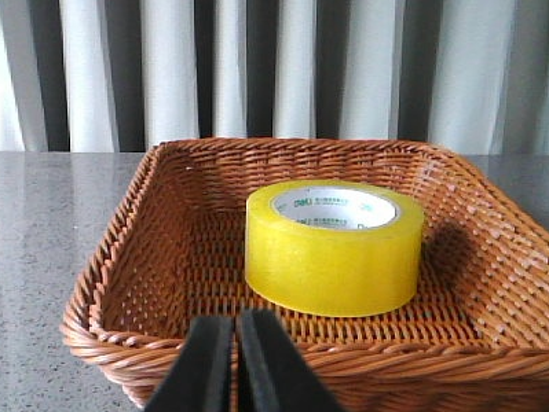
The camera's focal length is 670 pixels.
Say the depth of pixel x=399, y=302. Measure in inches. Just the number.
16.2
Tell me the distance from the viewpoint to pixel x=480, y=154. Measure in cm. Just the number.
81.0
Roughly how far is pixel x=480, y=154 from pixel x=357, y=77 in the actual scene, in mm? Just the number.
176
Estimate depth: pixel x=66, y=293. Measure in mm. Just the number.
440
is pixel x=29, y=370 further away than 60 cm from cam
no
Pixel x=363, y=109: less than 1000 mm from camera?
yes
